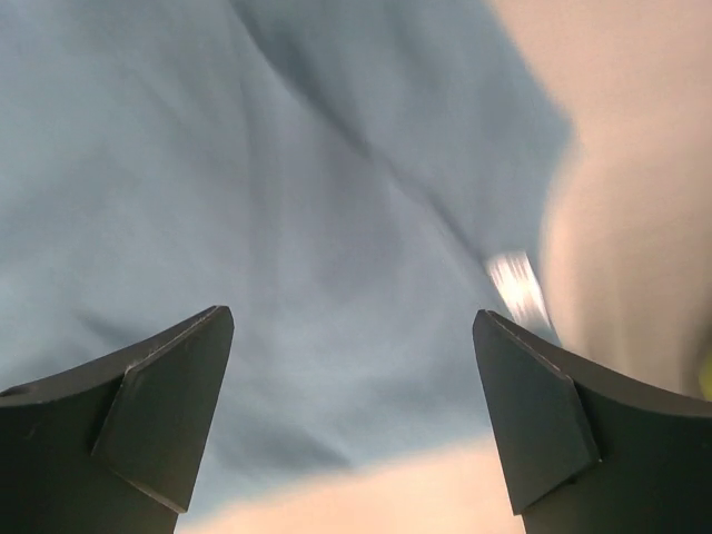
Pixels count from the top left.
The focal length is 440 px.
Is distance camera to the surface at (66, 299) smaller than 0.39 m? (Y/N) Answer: Y
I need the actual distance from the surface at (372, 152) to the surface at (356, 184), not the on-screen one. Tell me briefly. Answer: Approximately 0.017 m.
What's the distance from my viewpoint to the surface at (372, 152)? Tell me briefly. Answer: Somewhere near 0.209 m.
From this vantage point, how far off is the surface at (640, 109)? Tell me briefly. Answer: Looks like 0.204 m.
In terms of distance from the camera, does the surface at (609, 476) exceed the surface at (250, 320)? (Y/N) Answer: N
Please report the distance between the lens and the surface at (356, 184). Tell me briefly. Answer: I'd estimate 0.214 m.
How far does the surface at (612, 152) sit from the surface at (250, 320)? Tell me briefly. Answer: It's about 0.203 m.
